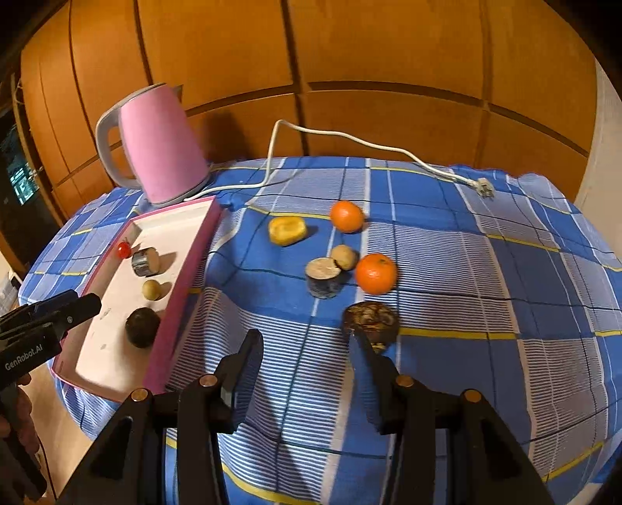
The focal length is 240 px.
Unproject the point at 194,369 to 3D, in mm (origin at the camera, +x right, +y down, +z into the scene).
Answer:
(-96, 85, 178)

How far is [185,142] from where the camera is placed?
349 mm

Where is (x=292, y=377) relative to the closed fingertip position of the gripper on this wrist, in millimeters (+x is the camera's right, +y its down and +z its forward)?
(-11, 45, 42)

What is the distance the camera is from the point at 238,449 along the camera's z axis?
0.119m

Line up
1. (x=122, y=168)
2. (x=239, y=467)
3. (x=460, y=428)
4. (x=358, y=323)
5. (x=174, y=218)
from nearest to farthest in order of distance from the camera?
(x=460, y=428) < (x=239, y=467) < (x=358, y=323) < (x=174, y=218) < (x=122, y=168)

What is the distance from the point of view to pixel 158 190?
0.372 metres

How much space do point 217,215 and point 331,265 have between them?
0.192 metres

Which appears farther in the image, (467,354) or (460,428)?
(467,354)

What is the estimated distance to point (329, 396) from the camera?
15.8 centimetres

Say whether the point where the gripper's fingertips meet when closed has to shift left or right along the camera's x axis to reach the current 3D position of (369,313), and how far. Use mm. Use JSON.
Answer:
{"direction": "right", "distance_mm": 48}

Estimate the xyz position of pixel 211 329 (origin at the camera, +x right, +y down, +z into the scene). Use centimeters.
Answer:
(-7.8, 4.8, 18.3)

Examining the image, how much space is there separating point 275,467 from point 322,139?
0.528 metres

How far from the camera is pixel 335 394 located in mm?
159

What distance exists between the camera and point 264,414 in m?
0.150

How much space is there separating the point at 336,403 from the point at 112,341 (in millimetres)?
249

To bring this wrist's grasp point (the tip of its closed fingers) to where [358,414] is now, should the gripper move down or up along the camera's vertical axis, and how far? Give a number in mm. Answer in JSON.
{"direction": "down", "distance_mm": 65}

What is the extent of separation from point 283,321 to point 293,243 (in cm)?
10.6

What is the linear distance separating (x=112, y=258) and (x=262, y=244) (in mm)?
257

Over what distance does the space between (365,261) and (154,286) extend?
0.739 ft

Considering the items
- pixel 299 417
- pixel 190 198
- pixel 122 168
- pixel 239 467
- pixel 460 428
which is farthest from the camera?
pixel 122 168

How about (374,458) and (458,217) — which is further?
(458,217)

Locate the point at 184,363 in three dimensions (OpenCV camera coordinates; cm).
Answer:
(-10.9, 8.2, 18.3)

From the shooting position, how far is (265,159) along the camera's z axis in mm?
478

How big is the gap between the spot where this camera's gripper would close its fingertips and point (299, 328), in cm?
7.7

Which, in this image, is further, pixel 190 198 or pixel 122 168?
pixel 122 168

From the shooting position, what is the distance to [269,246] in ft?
0.917

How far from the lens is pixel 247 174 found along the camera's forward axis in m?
0.431
